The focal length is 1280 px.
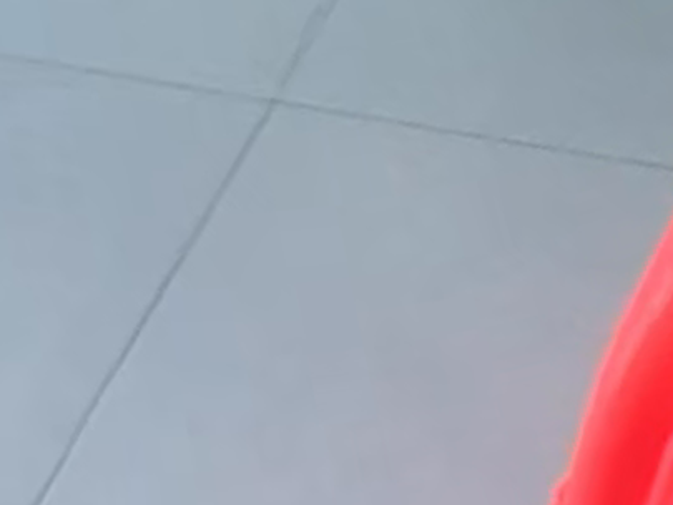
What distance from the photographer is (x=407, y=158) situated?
4.369 feet

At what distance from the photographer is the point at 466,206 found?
1334 millimetres

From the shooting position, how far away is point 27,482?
51.59 inches

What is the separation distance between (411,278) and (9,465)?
0.43 m

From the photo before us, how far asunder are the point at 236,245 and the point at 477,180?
0.28m

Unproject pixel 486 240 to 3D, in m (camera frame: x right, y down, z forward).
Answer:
(0.158, -0.014, 1.365)

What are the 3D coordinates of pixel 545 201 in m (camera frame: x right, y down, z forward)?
(0.218, -0.054, 1.336)

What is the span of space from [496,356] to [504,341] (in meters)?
0.02

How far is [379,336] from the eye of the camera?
1430mm

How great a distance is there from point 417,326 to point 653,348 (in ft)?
2.61

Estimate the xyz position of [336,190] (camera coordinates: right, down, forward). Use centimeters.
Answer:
(0.2, -6.4, 135.6)

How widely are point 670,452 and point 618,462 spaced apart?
53mm

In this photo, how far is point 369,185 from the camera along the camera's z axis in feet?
4.44

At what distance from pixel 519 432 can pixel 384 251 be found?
0.25m

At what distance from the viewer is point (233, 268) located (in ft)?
4.73

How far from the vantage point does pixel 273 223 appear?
4.588ft

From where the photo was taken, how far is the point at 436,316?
140.7 cm

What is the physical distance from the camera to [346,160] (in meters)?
1.33
